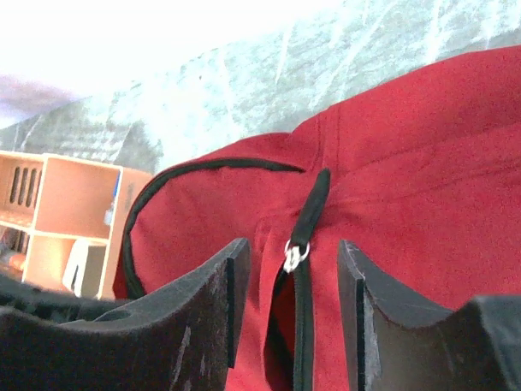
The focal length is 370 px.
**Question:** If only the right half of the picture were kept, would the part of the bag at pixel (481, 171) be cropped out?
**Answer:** no

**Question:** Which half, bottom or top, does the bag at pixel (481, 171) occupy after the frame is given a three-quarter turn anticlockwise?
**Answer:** bottom

